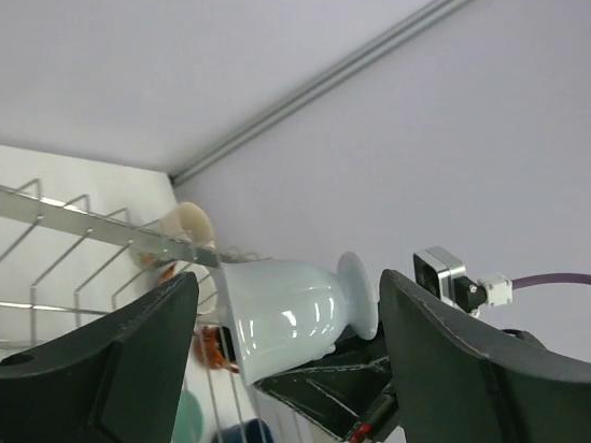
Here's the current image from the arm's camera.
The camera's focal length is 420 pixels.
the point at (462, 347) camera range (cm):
8.1
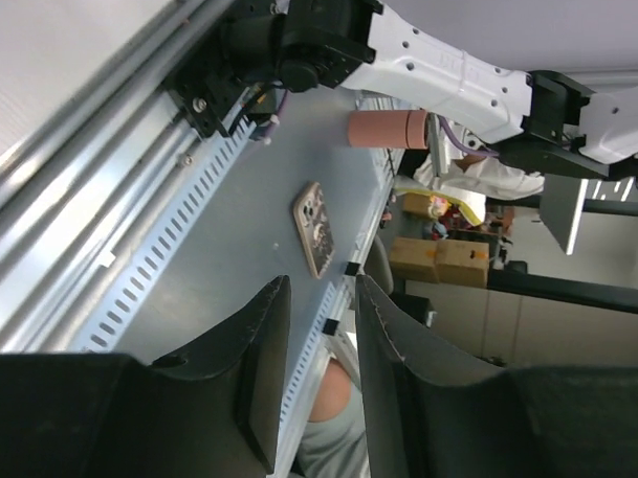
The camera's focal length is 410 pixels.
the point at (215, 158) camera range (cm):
42.6
